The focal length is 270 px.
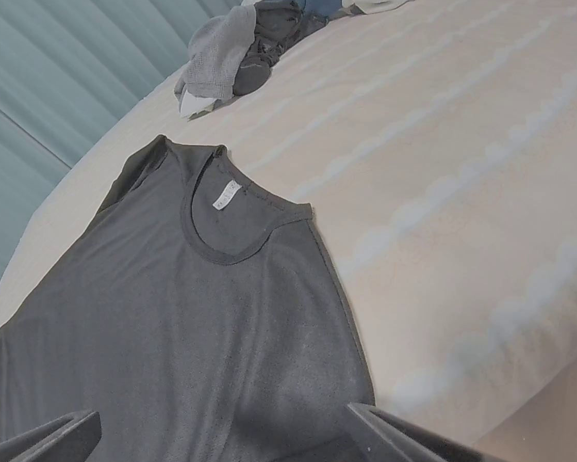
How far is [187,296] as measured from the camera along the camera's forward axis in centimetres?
19.1

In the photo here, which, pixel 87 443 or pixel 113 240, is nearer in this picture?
pixel 87 443

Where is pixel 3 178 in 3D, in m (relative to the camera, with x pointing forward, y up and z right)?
(1.065, 0.429, -1.699)

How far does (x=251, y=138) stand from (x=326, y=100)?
9.2cm

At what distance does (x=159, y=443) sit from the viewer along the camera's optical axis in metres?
0.12

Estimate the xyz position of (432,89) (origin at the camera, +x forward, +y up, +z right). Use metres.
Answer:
(0.230, 0.128, 0.134)

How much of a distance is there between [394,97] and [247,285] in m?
0.21

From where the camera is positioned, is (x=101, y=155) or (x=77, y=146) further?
(x=77, y=146)

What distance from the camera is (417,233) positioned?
0.15 metres

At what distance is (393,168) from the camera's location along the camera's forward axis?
191mm

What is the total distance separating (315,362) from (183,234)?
0.17 m

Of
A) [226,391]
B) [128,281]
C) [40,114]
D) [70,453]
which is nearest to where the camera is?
[70,453]

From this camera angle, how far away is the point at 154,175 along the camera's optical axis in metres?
0.35

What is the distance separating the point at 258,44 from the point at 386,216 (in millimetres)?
424

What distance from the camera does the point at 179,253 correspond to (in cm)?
22.8

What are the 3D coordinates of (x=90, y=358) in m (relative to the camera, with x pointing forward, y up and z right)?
(0.189, -0.119, -0.185)

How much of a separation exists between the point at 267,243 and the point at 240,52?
36.0cm

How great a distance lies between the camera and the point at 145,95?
1.30 m

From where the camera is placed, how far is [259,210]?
0.718 ft

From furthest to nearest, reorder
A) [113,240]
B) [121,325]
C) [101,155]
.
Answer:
[101,155] → [113,240] → [121,325]

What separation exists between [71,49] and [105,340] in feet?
5.27

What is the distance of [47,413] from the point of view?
162mm
